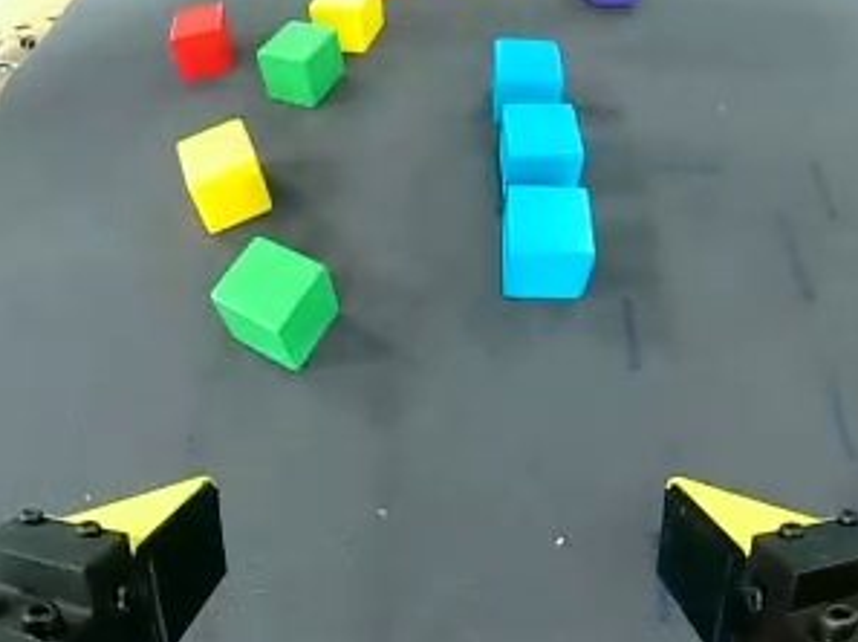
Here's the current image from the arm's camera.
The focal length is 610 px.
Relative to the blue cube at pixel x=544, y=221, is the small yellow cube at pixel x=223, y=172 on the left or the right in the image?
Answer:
left
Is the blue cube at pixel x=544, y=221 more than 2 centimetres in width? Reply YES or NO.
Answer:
YES
